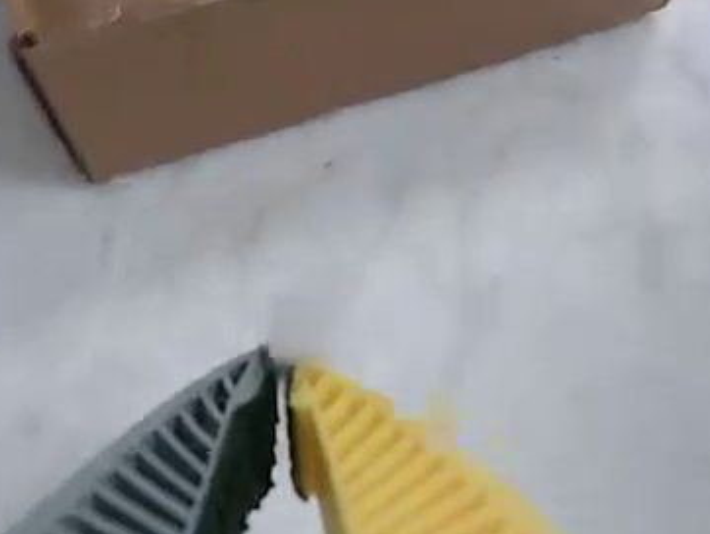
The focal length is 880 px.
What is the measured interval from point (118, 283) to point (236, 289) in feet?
0.094

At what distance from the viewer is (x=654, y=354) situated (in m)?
0.192

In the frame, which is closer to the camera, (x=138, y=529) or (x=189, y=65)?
(x=138, y=529)

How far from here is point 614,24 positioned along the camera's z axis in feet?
0.757

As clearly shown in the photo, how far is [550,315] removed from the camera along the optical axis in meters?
0.200

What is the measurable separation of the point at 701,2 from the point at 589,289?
0.298 ft

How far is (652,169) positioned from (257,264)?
0.319ft

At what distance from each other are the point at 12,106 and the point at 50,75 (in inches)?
2.07

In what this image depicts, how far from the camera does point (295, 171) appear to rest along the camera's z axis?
0.225 metres

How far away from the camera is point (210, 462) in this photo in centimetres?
10.6

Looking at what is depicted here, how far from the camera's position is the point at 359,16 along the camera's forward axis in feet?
0.661

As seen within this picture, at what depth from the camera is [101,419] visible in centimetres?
19.9

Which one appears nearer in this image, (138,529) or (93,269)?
(138,529)

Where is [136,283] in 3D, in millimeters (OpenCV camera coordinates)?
(-53, 4, 212)

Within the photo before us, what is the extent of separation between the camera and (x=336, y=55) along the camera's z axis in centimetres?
21.2

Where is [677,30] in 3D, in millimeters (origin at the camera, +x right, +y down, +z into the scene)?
(84, -62, 230)

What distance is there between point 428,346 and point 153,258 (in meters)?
0.070

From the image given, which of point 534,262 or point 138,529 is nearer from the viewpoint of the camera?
point 138,529

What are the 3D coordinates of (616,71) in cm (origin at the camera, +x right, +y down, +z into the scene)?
(6.7, -5.0, 22.6)

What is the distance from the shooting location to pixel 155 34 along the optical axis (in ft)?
0.619
